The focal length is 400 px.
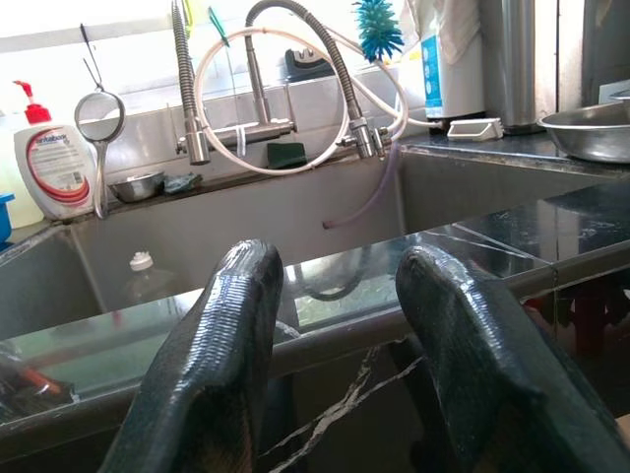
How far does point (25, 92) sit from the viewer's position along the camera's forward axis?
53.9cm

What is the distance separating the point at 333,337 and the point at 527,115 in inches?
18.01

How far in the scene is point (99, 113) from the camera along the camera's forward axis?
1.922 ft

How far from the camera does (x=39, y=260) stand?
1.565 ft

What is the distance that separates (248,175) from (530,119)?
395 mm

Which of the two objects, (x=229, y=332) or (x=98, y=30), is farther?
(x=98, y=30)

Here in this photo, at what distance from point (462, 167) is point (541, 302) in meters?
0.326

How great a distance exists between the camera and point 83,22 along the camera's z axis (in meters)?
0.579

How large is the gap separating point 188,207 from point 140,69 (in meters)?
0.255

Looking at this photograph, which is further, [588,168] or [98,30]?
[98,30]

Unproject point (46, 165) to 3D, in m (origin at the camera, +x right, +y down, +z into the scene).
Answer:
(-0.373, -0.094, 0.544)

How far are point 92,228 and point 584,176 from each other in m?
0.598

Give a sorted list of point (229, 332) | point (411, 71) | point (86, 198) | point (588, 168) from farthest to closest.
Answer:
point (411, 71), point (86, 198), point (588, 168), point (229, 332)

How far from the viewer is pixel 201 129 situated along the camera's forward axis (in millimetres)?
434

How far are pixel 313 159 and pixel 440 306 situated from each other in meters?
0.563

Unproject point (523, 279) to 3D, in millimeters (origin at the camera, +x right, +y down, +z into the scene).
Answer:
(89, 20, 171)

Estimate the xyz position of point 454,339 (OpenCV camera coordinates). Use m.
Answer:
(0.025, 0.019, 0.071)

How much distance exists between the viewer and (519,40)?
473 millimetres

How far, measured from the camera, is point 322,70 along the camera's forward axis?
2.185 ft

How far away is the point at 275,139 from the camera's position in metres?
0.659

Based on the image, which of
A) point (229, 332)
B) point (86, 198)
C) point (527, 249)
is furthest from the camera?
point (86, 198)

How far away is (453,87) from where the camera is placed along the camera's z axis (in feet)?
1.877
